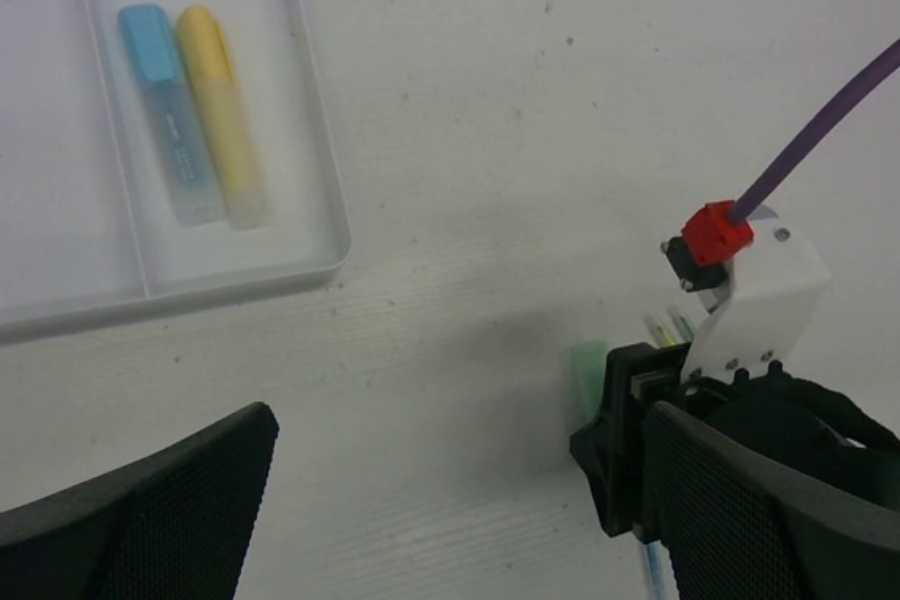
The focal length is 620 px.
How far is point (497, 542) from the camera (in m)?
0.373
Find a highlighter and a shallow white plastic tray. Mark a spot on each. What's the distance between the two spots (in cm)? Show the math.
Highlighter: pixel (199, 34), depth ≈ 32.8 cm
Shallow white plastic tray: pixel (80, 242), depth ≈ 31.2 cm
Difference in the image plane ≈ 12.6 cm
Depth difference = 32.8 − 31.2 = 1.6 cm
Total distance = √(difference in the image plane² + depth difference²) = √(12.6² + 1.6²) = 12.7 cm
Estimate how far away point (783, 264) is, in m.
0.255
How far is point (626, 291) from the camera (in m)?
0.420
